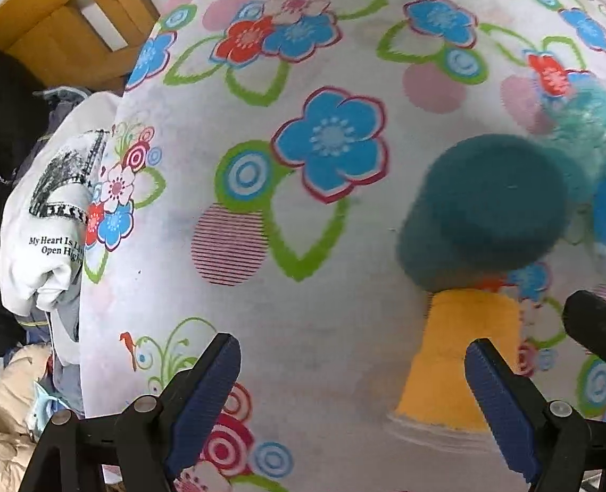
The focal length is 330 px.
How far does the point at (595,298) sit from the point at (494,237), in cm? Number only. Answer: 4.7
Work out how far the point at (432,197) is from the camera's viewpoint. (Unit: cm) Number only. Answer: 10.7
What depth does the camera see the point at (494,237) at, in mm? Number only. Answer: 94
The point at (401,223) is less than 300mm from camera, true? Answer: Yes.
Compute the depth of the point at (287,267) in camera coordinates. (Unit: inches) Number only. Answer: 8.4
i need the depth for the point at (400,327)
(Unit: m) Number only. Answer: 0.194
